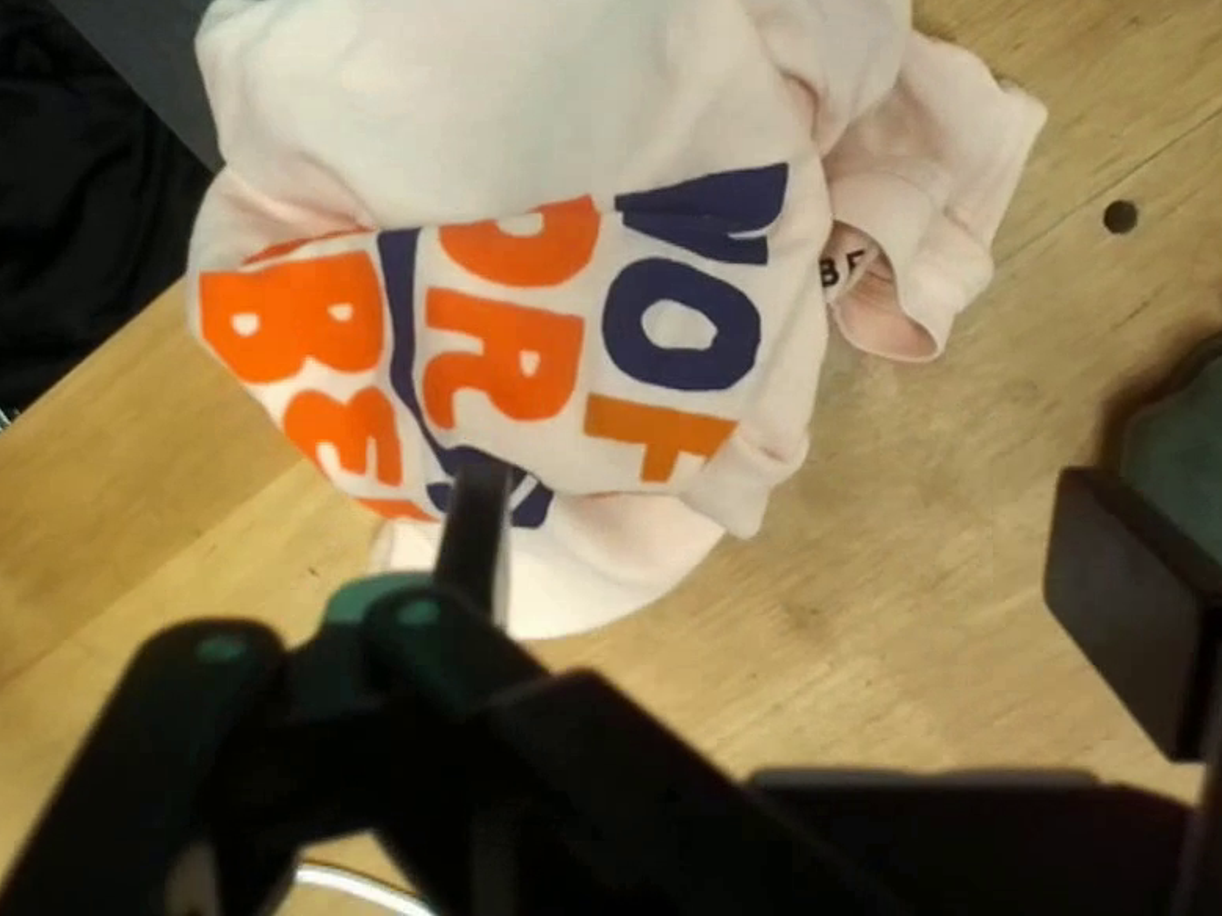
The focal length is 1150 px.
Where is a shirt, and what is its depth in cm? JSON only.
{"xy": [535, 102], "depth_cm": 23.8}
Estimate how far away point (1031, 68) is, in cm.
31.3
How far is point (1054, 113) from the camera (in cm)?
31.5
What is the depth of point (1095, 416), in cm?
33.4
